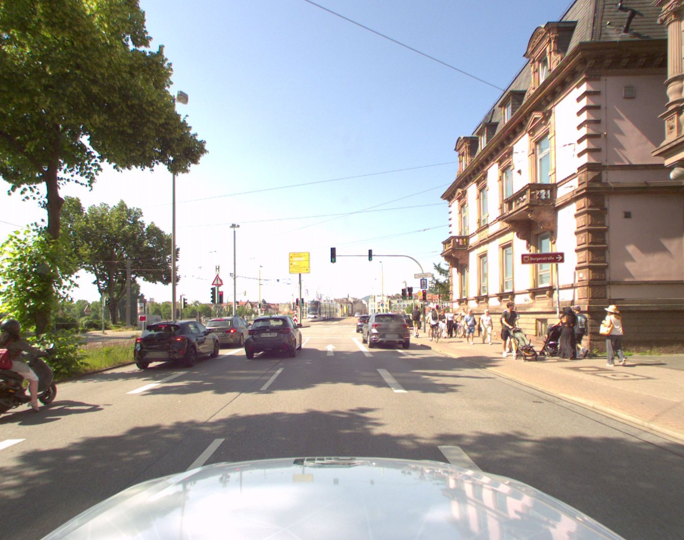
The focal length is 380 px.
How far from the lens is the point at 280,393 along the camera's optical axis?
6995 millimetres

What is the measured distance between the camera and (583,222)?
14.1 meters

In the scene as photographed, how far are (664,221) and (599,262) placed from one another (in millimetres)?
2625

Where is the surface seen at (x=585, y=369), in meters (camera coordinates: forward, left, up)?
(9.81, -6.06, -2.51)

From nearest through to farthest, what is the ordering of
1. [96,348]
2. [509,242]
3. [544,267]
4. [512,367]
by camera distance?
1. [512,367]
2. [96,348]
3. [544,267]
4. [509,242]

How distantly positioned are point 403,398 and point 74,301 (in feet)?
31.2

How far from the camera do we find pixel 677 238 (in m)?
13.9

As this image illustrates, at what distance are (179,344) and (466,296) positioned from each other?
1975 centimetres

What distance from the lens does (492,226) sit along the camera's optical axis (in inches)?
865

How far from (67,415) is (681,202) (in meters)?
18.5

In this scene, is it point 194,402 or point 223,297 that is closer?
point 194,402

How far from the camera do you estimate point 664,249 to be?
45.5 ft

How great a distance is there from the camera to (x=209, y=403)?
6.34m

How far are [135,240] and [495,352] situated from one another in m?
36.0

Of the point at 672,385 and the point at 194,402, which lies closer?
the point at 194,402

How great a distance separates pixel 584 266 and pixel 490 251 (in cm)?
827

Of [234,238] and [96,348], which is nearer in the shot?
[96,348]

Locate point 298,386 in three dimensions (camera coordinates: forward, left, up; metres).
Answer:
(7.67, 0.93, -2.39)

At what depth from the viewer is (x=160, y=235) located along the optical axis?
40806 mm

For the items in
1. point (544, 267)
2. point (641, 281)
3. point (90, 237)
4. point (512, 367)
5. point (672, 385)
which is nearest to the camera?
point (672, 385)

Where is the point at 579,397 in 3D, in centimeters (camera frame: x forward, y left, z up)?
(685, -418, -226)

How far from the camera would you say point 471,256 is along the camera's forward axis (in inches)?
983

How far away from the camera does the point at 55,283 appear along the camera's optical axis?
1011 centimetres
